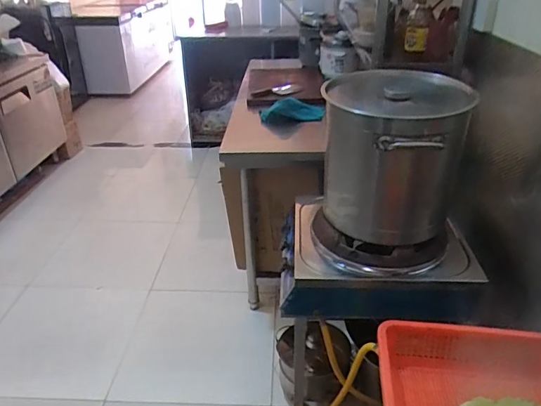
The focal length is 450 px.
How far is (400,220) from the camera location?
1085 millimetres

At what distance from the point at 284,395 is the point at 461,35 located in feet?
4.194

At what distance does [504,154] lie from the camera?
3.433 feet

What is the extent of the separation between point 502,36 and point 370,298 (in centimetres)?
77.0

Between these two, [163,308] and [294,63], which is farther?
[294,63]

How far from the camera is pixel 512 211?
42.73 inches

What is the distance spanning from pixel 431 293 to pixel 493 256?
7.20 inches

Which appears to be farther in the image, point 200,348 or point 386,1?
point 200,348

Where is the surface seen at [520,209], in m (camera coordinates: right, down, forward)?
(0.609, 0.016, 1.085)

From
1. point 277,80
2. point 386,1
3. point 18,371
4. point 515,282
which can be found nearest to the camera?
point 515,282

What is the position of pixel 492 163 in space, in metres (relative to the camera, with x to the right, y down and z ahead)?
(0.520, -0.093, 1.042)

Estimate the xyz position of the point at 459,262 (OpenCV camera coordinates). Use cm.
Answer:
(46.1, 14.5, 108.7)

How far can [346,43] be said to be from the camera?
2112 mm

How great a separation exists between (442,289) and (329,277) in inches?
11.17

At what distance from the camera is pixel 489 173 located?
3.423ft

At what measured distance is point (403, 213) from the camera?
107.2cm

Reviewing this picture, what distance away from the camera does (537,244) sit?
110.3cm

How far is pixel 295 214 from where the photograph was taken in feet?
4.476

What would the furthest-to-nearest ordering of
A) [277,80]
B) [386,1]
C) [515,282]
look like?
[277,80], [386,1], [515,282]

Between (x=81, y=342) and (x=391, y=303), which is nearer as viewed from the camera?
(x=391, y=303)

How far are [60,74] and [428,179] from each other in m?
2.272

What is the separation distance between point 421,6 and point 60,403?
175.3 cm

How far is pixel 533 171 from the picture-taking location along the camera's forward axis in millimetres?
1051
